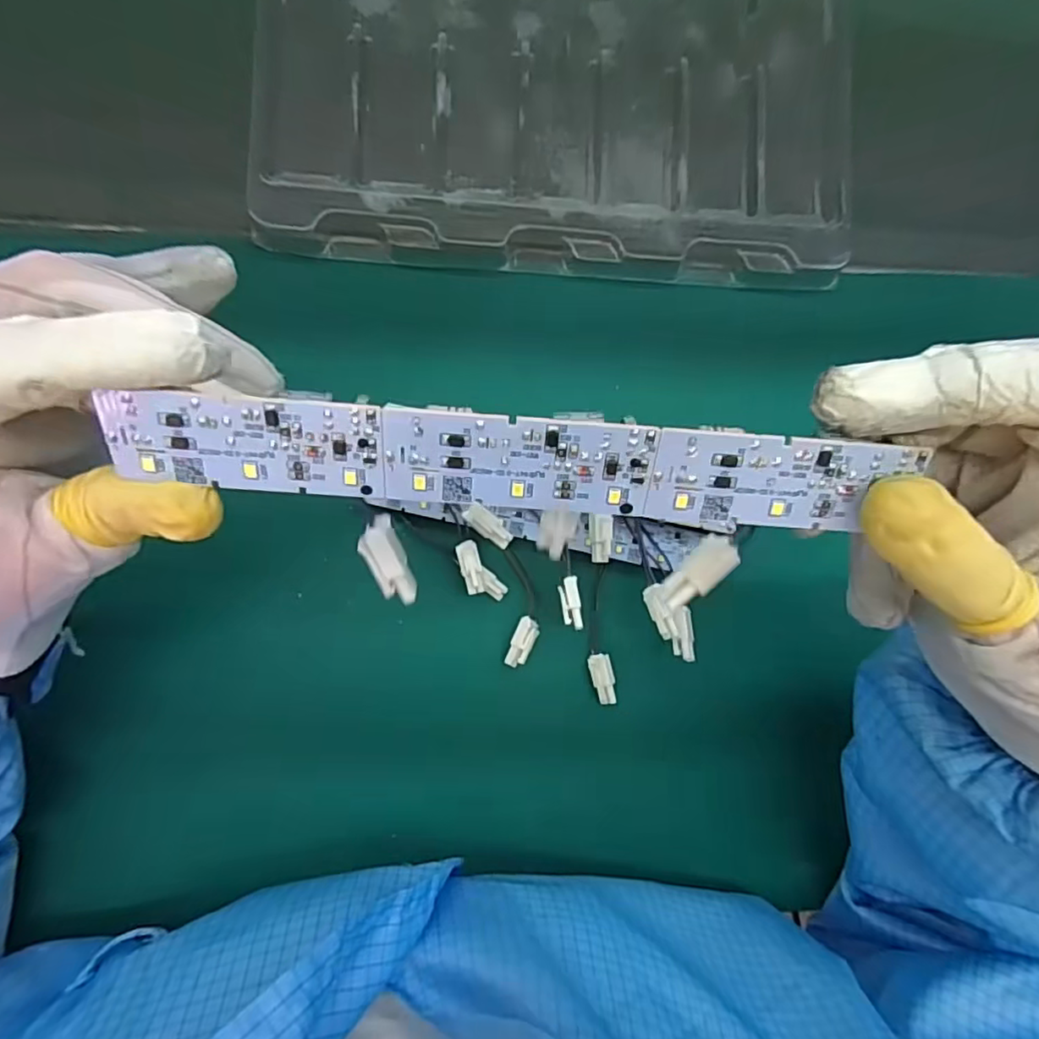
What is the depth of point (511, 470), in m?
0.143
